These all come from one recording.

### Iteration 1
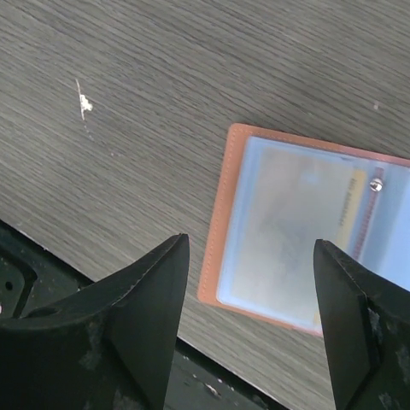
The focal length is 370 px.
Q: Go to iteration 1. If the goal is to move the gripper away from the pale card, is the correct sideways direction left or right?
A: left

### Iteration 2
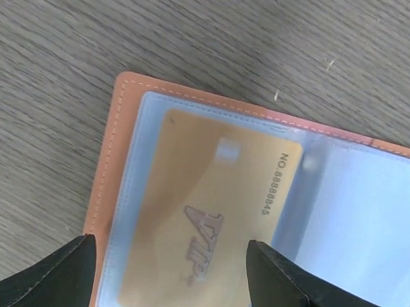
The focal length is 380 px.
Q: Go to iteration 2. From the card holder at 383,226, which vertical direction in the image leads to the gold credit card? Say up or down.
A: up
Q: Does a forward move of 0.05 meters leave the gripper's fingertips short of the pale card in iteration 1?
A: No.
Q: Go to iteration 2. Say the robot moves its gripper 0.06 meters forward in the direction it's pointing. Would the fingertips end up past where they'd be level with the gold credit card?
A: Yes.
